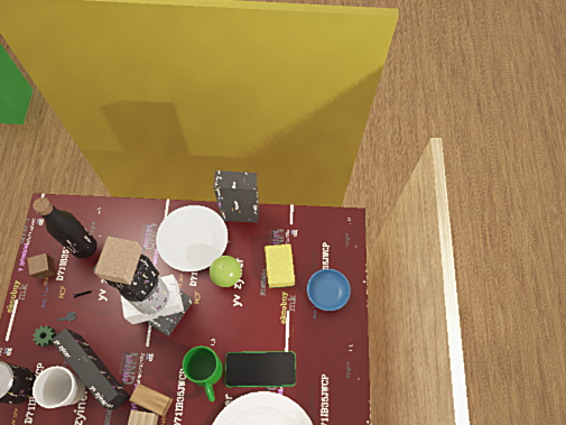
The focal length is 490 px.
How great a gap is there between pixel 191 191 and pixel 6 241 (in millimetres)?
877

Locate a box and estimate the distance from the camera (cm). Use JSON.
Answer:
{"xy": [91, 369], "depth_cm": 96.4}

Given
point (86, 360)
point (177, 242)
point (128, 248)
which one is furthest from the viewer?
point (177, 242)

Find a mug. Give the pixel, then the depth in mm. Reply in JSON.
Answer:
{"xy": [203, 368], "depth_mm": 1048}

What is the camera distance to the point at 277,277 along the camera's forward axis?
1.10 metres

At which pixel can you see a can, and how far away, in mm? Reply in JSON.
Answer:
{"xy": [3, 382], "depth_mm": 930}

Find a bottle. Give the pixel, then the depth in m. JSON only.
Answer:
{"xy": [66, 229], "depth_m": 1.019}

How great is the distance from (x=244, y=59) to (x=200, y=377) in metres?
0.70

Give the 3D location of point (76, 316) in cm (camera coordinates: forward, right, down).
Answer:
(109.3, -45.8, 23.2)

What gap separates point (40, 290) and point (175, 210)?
0.35m

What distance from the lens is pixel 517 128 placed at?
2.30 m

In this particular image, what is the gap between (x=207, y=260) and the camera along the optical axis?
3.733 feet

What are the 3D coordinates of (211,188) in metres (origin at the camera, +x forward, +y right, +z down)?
(1.717, -0.248, -0.081)

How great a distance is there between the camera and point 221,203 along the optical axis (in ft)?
3.63

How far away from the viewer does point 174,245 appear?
116.3cm

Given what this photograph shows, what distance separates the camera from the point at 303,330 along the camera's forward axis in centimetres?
108.9

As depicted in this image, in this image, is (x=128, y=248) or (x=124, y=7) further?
(x=124, y=7)

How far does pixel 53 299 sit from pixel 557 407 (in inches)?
69.37

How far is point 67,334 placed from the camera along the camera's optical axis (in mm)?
991

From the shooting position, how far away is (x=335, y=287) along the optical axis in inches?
44.35
